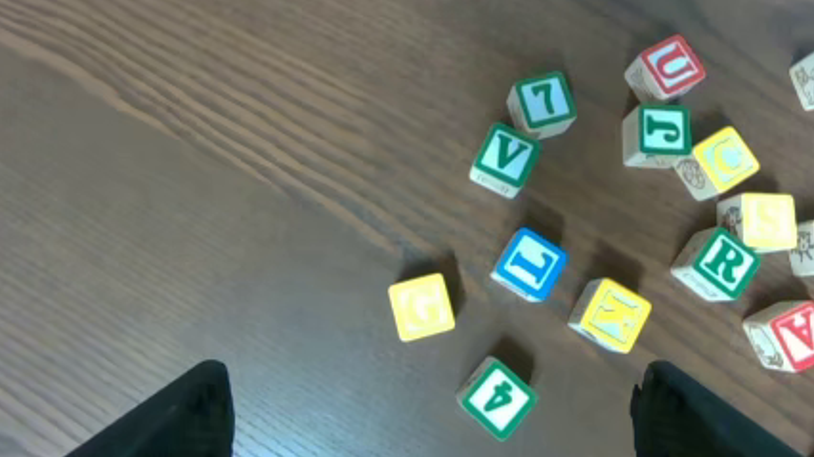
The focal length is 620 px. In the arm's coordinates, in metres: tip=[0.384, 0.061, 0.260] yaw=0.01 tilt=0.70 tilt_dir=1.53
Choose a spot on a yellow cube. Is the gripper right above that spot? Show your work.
Yellow cube: pixel (421, 310)
Where the gripper would land: (405, 349)
Offset right in the picture ≈ 0.008 m
Offset up in the picture ≈ 0.021 m
Picture right, in the arm's axes = (cos(yaw), sin(yaw)) = (cos(0.01), sin(0.01)) = (1.000, 0.010)
Picture up, in the arm's axes = (-sin(yaw), cos(yaw)) = (-0.010, 1.000)
Move = offset right · picture right + offset up · picture up = 0.008 · (1.000, 0.010) + 0.021 · (-0.010, 1.000) = (0.008, 0.021) m
Goal = tip + move = (0.384, 0.061) + (0.008, 0.021) = (0.392, 0.082) m
Distance to move = √(0.008² + 0.021²) = 0.022 m
Lined up (within 0.02 m)? 0.022 ≥ 0.02, so no
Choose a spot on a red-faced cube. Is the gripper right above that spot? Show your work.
Red-faced cube: pixel (788, 329)
Where the gripper would land: (405, 349)
Offset right in the picture ≈ 0.205 m
Offset up in the picture ≈ 0.012 m
Picture right, in the arm's axes = (cos(yaw), sin(yaw)) = (cos(0.01), sin(0.01)) = (1.000, 0.010)
Picture up, in the arm's axes = (-sin(yaw), cos(yaw)) = (-0.010, 1.000)
Move = offset right · picture right + offset up · picture up = 0.205 · (1.000, 0.010) + 0.012 · (-0.010, 1.000) = (0.205, 0.014) m
Goal = tip + move = (0.384, 0.061) + (0.205, 0.014) = (0.589, 0.075) m
Distance to move = √(0.205² + 0.014²) = 0.205 m
Lined up (within 0.02 m)? 0.205 ≥ 0.02, so no
